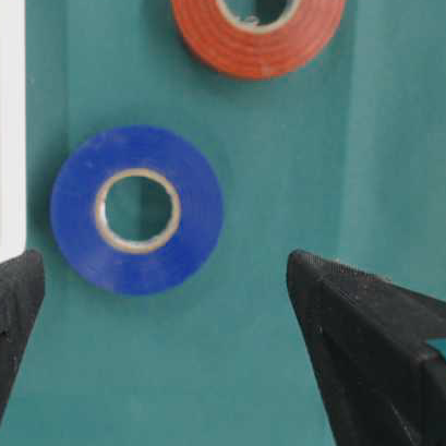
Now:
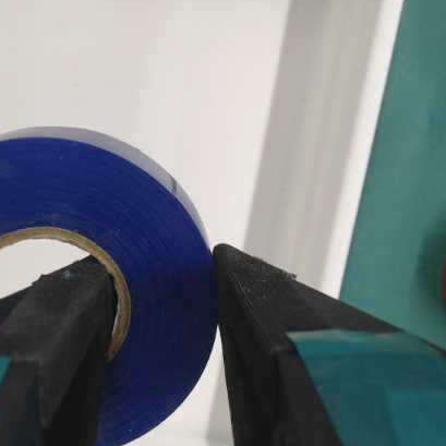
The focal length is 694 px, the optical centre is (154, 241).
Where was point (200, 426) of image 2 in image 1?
out of view
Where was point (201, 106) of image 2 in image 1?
out of view
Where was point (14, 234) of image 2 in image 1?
moved
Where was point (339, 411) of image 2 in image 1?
on the gripper
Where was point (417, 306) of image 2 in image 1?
[149, 45]
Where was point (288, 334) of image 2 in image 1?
on the gripper
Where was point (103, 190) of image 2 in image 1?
moved
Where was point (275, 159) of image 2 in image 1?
out of view
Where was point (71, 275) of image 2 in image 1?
on the gripper
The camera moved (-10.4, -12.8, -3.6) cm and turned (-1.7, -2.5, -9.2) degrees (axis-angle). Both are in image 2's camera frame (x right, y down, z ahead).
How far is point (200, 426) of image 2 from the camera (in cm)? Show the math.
Same point in image 1: out of view, so can't triangulate
Estimated depth ≈ 35.6 cm
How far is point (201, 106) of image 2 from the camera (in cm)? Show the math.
Same point in image 1: out of view, so can't triangulate
Estimated depth ≈ 33.2 cm
